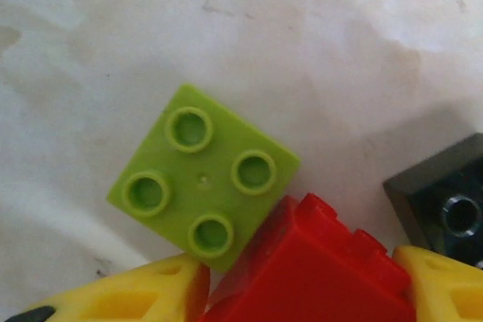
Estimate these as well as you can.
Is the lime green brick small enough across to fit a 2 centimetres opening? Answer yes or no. No.
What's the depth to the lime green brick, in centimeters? 8 centimetres.
